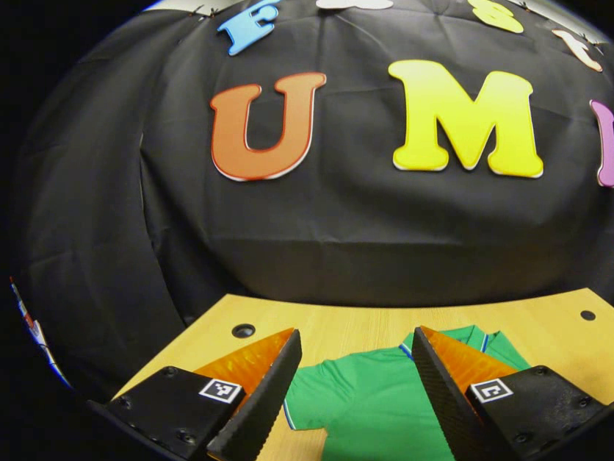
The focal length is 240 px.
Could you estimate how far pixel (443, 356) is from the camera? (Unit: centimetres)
It's about 8.9 centimetres away.
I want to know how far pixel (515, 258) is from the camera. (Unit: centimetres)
About 34.8 centimetres.
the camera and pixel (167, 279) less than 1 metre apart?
Yes
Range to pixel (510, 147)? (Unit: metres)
Depth: 0.307 metres.
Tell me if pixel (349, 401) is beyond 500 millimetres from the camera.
No
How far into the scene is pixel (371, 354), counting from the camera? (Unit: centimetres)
The camera is 32.8 centimetres from pixel (371, 354).
